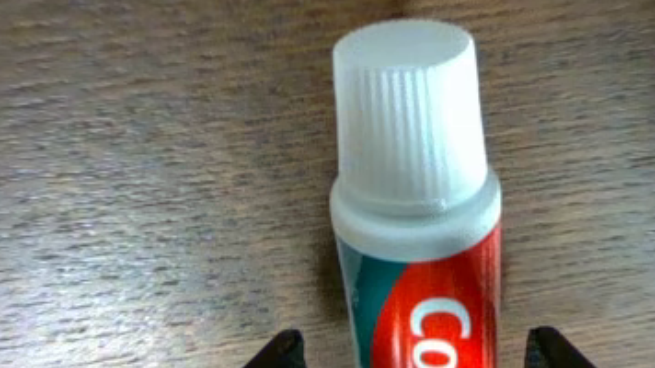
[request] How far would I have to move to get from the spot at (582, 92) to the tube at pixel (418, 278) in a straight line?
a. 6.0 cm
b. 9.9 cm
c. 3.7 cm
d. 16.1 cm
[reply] c
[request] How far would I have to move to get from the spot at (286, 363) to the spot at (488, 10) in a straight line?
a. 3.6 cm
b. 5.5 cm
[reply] b
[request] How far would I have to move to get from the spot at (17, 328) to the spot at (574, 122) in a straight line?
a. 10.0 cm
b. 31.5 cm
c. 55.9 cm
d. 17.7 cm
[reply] a
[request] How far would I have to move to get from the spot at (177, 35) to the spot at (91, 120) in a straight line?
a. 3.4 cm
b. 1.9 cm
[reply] b
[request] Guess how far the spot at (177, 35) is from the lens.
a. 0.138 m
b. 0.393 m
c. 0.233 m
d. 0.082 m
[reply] d
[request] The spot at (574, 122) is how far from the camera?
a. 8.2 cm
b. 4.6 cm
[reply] a
